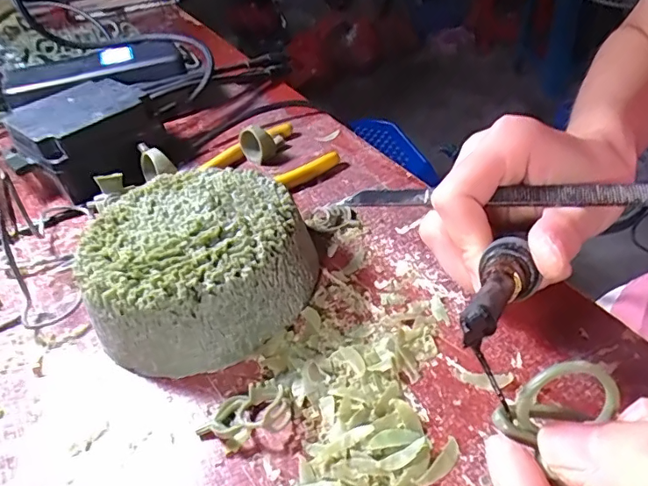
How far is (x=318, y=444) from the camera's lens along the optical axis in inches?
7.44

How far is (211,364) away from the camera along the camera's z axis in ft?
0.73

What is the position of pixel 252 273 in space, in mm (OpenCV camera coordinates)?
(-30, 13, 213)

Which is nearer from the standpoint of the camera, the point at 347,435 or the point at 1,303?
the point at 347,435

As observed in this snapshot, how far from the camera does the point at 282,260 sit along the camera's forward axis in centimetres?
22.4

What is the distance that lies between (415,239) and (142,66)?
0.881 ft

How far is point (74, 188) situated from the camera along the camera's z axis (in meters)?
0.34

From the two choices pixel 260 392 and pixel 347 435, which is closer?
pixel 347 435

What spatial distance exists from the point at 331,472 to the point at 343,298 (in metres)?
0.09

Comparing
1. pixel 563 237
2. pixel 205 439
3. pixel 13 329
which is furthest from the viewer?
pixel 13 329

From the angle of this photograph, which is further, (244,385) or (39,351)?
(39,351)

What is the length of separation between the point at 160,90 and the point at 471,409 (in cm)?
31.1

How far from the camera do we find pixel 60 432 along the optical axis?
0.21 meters

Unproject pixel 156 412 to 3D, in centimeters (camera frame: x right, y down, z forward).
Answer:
(-6.9, 7.0, 21.2)

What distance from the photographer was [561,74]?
1.78 meters

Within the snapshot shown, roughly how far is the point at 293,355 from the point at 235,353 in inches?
1.00

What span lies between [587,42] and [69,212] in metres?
1.92

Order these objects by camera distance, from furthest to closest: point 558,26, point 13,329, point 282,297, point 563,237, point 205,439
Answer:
point 558,26
point 13,329
point 282,297
point 205,439
point 563,237

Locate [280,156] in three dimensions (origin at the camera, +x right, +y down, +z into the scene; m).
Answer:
(-0.031, -0.062, 0.361)

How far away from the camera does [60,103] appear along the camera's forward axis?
14.01 inches

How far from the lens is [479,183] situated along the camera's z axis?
0.642 ft

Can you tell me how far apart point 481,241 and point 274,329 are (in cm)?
9.9

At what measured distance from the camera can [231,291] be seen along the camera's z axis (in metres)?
0.21
